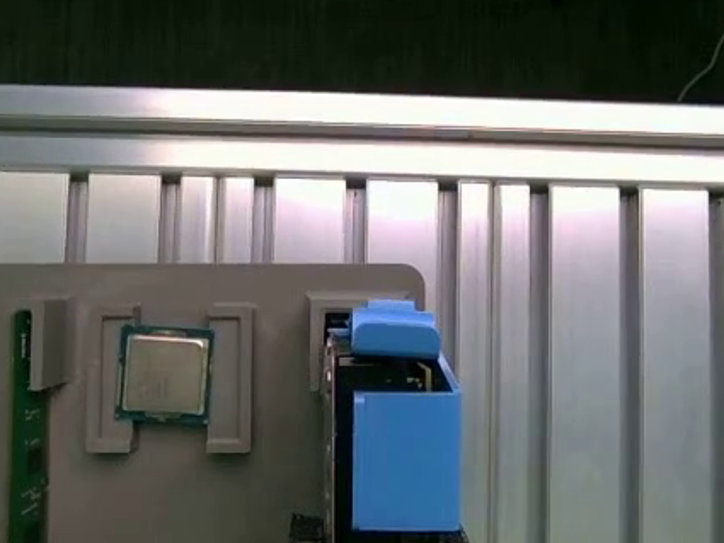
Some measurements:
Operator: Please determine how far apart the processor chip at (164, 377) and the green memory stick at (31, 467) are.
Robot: ~62 millimetres
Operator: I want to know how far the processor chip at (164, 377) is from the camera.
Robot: ~262 millimetres
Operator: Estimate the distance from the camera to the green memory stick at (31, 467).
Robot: ~257 millimetres
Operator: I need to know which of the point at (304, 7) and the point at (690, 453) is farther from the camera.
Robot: The point at (304, 7)
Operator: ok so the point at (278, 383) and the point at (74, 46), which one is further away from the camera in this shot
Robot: The point at (74, 46)
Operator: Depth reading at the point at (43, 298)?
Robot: ~257 millimetres
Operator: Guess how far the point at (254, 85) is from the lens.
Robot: ~1104 millimetres
